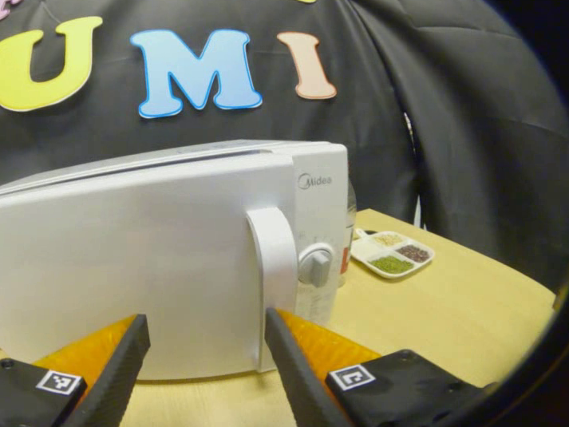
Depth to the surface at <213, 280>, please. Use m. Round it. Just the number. 0.17
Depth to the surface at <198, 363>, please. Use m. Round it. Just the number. 0.20
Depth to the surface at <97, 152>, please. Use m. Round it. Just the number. 0.50
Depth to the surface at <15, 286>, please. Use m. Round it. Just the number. 0.11
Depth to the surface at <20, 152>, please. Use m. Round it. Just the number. 0.36
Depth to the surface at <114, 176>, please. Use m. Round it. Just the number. 0.13
